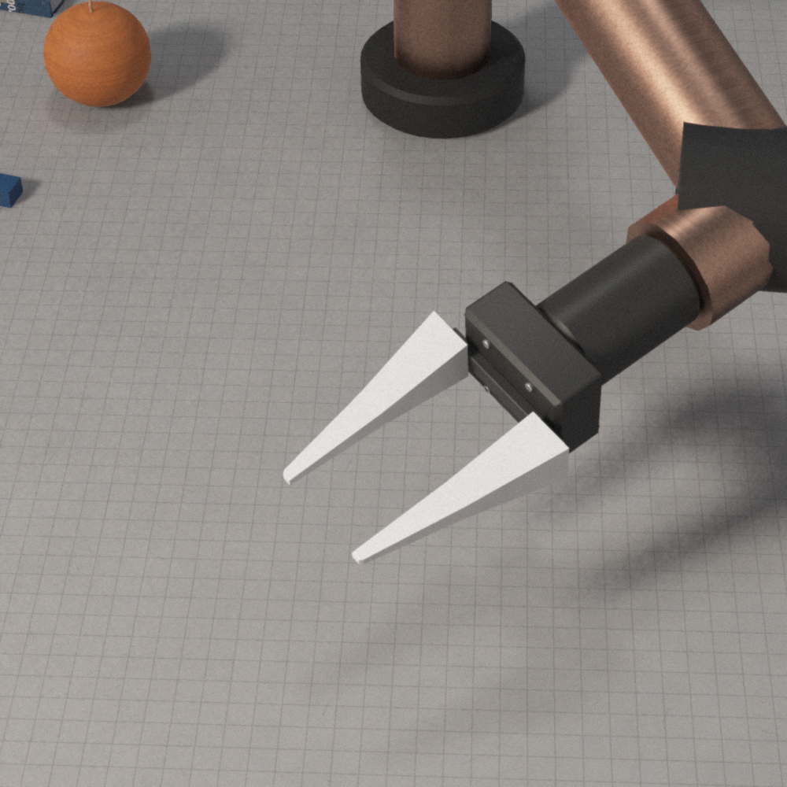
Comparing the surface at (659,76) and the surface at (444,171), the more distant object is the surface at (444,171).
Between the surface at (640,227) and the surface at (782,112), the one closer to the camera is the surface at (640,227).
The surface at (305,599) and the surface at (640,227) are 27.0 centimetres apart.
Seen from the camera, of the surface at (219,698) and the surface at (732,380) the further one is the surface at (732,380).
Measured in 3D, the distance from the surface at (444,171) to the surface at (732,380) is 27.3 centimetres.
